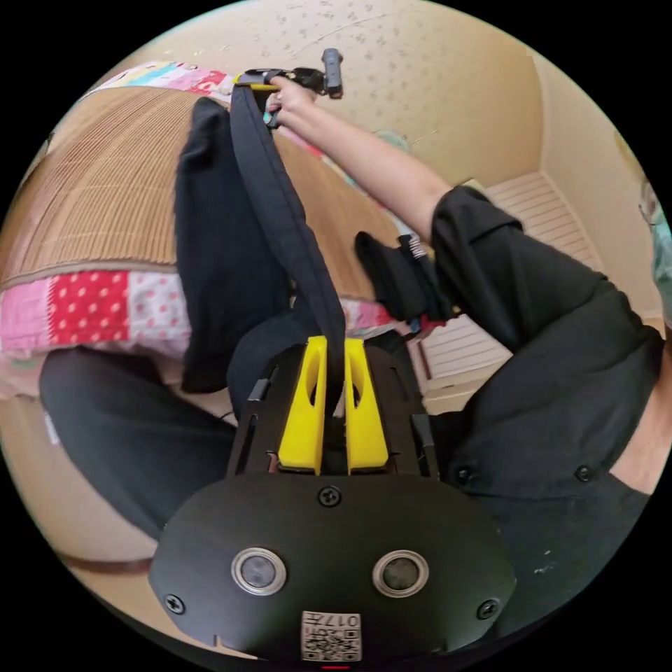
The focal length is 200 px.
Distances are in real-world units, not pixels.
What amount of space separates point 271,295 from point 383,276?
0.59 meters

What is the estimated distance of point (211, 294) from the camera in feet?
1.04

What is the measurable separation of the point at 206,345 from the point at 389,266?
0.78m

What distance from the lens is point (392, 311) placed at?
0.88m

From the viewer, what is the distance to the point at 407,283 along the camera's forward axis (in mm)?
877

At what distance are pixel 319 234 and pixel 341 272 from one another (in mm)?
172

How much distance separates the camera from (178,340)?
307mm

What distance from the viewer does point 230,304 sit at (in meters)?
0.35

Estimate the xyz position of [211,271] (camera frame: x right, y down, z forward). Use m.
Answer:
(-0.235, -0.134, 0.306)

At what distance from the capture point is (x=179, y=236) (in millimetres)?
259

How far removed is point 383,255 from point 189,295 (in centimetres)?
78.1

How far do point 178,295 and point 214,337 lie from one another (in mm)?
110

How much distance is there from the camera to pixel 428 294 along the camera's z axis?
96.6 centimetres

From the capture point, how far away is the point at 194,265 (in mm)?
283

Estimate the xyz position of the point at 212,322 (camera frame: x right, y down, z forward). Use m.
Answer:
(-0.244, -0.043, 0.334)

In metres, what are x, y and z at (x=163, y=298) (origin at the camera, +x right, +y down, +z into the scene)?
(-0.304, -0.079, 0.255)

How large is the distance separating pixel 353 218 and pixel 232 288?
94.4 centimetres

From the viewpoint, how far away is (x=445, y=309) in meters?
0.94
